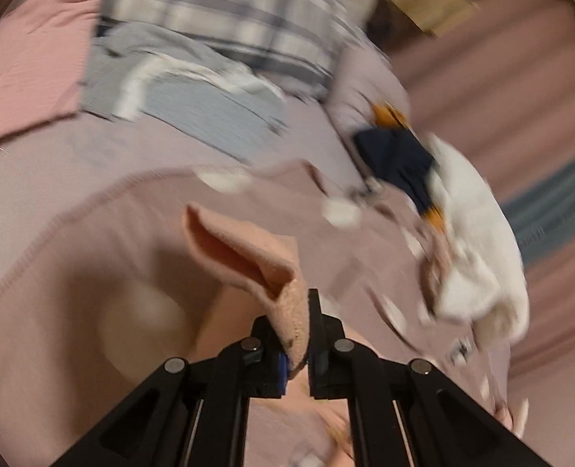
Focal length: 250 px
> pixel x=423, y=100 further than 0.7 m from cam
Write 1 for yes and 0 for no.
1
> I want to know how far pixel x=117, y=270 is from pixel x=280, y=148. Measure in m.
0.304 m
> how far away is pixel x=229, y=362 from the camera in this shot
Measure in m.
0.067 m
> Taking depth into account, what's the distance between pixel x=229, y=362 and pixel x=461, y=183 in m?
0.652 m
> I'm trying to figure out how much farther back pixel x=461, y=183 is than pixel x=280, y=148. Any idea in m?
0.122 m
